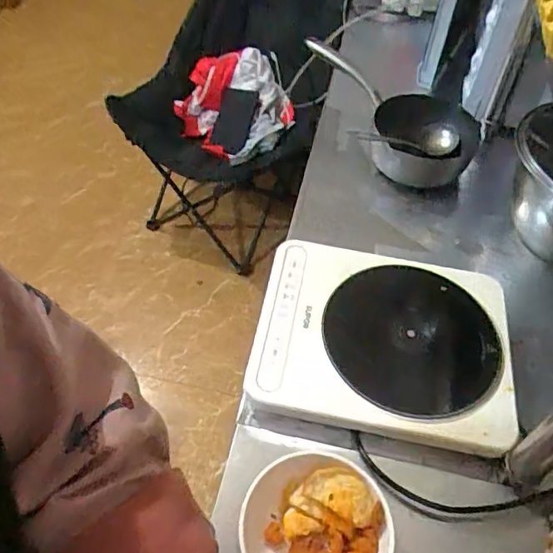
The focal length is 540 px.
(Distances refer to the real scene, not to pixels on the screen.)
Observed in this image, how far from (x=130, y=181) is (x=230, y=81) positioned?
1.697 ft

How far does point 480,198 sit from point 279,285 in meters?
0.437

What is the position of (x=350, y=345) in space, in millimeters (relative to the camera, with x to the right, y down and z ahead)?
(89, 83, 645)

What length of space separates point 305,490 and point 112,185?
1576 millimetres

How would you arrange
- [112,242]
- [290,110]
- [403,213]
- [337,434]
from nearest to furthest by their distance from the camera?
[337,434], [403,213], [290,110], [112,242]

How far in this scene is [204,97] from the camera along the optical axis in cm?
165.4

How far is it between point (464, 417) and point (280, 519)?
0.747 ft

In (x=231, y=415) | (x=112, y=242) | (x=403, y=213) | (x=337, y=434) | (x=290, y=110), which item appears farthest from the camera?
(x=112, y=242)

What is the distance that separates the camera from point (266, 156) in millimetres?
1463

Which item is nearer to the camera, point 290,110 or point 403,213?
point 403,213

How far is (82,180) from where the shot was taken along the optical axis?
1.937 m

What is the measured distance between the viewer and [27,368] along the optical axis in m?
0.294

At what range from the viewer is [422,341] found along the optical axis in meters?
0.648

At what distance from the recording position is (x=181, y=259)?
166.1 centimetres

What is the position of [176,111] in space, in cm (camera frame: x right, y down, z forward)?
(-28.9, -47.6, 154.0)

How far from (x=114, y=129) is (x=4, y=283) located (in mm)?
1859

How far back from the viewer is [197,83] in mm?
1651

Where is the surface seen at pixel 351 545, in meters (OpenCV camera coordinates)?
(0.072, 0.259, 0.514)

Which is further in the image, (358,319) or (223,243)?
(223,243)

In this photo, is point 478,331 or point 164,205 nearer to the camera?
point 478,331

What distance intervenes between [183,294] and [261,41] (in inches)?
33.50

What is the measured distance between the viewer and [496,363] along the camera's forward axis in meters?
0.626

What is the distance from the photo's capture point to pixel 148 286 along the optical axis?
5.309 feet
